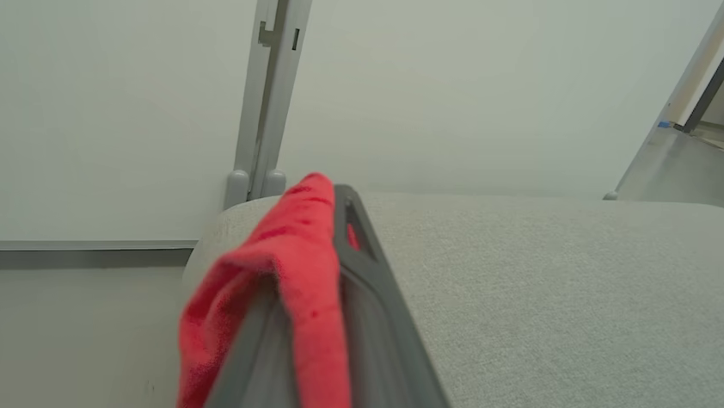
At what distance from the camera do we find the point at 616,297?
18.77 inches

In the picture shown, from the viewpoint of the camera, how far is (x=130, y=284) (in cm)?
74.5

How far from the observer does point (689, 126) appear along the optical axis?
3672 mm

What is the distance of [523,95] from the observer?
0.913m

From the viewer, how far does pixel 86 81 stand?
57.0cm

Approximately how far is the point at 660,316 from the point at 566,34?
61.4 centimetres

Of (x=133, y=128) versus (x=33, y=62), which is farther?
(x=133, y=128)

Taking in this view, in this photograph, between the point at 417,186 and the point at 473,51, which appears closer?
the point at 473,51

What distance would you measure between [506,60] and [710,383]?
24.61 inches

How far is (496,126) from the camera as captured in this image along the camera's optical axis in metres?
0.932

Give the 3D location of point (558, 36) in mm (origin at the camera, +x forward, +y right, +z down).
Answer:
(864, 394, -337)

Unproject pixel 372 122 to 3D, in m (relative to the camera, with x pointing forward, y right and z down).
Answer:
(0.810, 0.020, -0.156)

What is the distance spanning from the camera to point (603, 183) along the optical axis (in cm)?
118.1

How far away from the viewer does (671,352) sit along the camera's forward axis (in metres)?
0.422

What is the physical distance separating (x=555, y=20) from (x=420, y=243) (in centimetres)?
62.9

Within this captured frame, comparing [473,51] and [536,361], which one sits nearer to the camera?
[536,361]

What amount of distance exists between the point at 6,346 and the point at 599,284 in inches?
31.28

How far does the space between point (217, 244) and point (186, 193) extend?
1.116 feet

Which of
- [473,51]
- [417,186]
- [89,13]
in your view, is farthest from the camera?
[417,186]

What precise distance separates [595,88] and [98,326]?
1.103 meters

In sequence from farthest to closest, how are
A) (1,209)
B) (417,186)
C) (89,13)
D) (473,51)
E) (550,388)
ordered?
(417,186)
(473,51)
(1,209)
(89,13)
(550,388)

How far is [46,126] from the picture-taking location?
58.1 cm

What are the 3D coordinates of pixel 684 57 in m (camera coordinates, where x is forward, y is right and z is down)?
(1.033, 0.757, -0.347)
